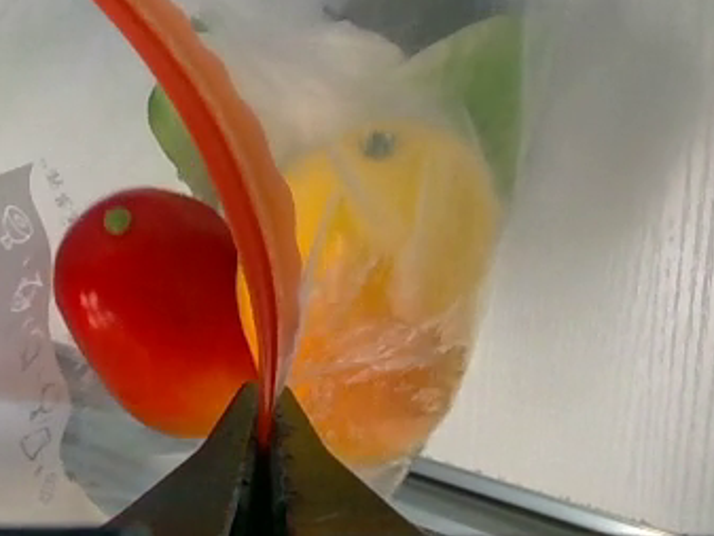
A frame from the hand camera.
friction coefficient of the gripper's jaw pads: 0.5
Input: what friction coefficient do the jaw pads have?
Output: The jaw pads have a friction coefficient of 0.5.
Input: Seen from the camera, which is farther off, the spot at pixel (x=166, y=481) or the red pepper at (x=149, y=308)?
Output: the red pepper at (x=149, y=308)
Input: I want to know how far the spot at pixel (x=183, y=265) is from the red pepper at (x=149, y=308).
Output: 0.014 m
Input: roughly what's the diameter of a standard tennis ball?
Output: A standard tennis ball is about 6.7 cm across.
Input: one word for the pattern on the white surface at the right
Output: Woodgrain
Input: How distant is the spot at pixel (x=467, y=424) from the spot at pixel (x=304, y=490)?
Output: 0.301 m
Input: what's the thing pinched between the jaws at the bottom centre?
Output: It's a see-through plastic bag, held by its edge strip.
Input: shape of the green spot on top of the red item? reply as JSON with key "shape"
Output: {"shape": "round"}
